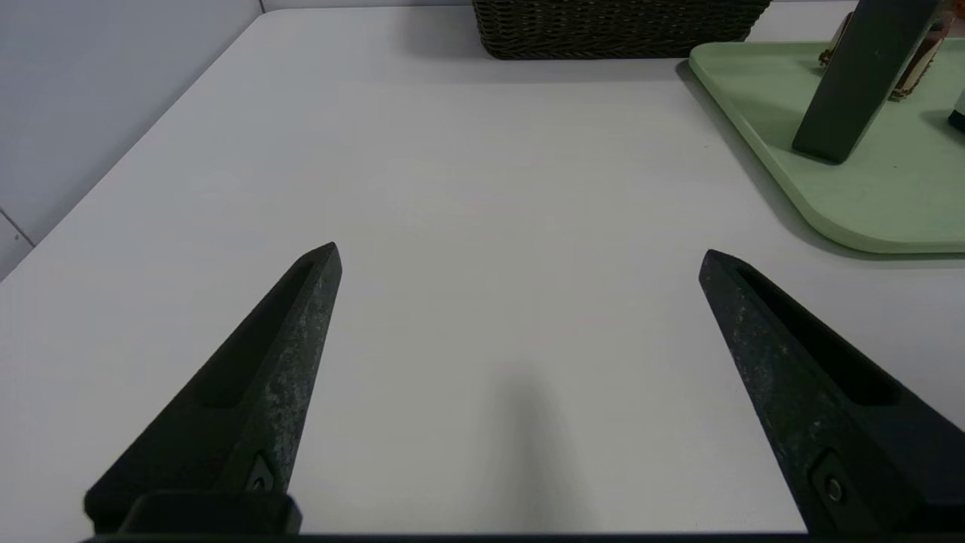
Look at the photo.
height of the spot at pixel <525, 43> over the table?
It's 1.7 cm up.
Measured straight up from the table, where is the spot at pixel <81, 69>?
It's 5.3 cm up.
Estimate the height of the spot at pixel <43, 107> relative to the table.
It's 4.8 cm up.
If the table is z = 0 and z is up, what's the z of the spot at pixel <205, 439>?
It's 11.0 cm up.
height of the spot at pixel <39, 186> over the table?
It's 1.7 cm up.
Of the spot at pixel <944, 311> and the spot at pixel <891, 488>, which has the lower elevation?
The spot at pixel <944, 311> is lower.
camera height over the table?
It's 17.4 cm up.
